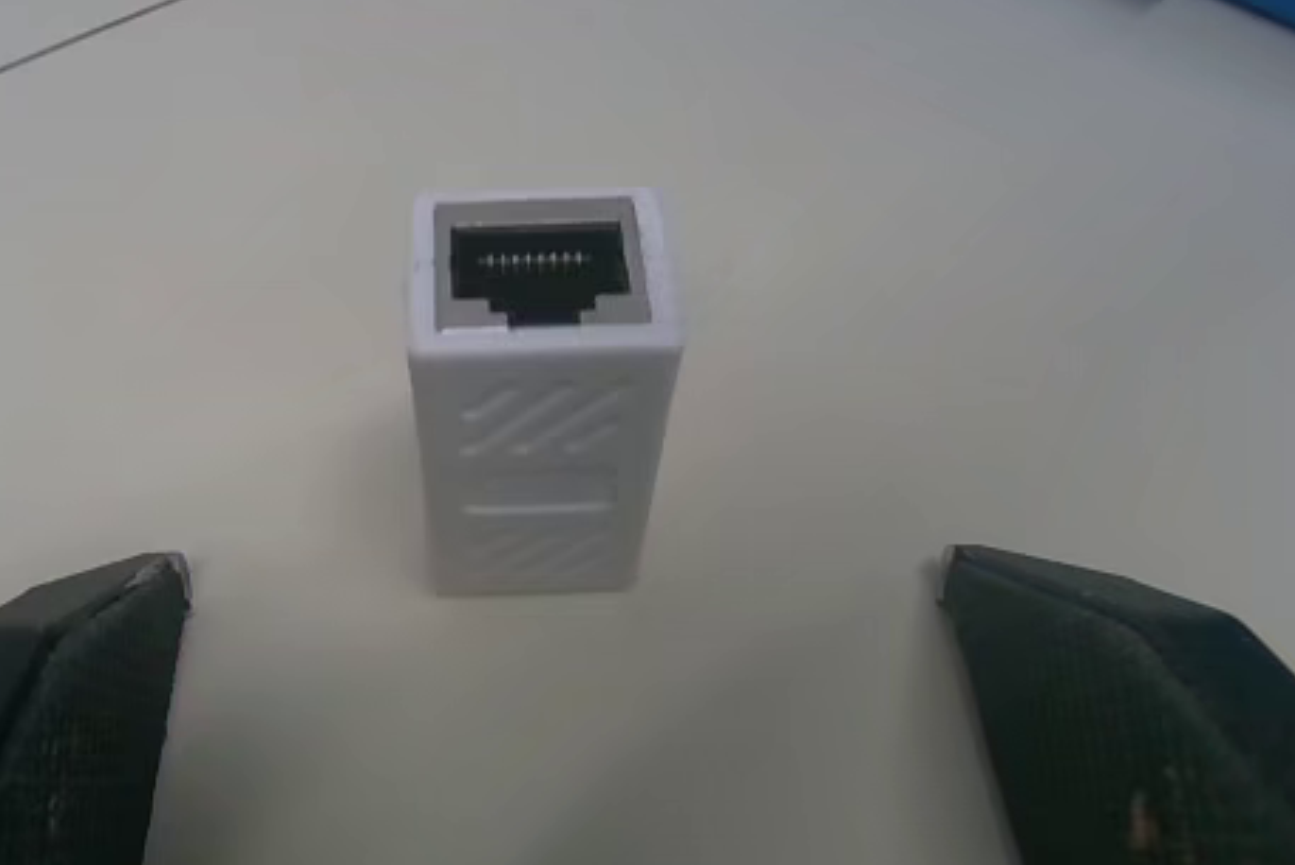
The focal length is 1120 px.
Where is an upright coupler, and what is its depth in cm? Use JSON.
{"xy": [539, 395], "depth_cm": 9.0}
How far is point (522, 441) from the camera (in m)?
0.094
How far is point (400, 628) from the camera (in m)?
0.108
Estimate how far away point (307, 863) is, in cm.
9.4
